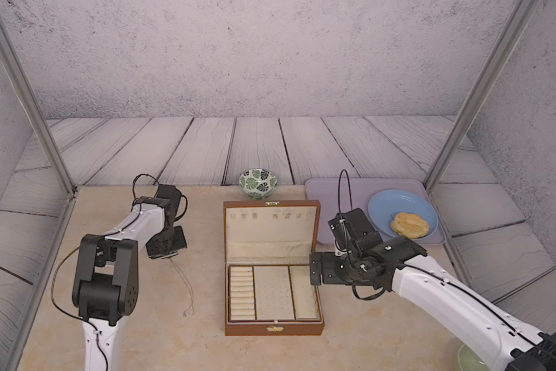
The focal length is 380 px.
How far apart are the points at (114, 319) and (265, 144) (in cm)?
71.8
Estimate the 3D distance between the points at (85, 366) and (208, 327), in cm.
35.1
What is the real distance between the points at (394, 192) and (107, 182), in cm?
92.5
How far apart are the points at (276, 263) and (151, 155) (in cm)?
51.7
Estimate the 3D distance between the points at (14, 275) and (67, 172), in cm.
39.1
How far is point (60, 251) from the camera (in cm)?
108.4
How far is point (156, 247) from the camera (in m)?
0.972
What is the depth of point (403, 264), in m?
0.563
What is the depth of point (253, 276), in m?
0.950
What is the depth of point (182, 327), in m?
0.929
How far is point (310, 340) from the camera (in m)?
0.905
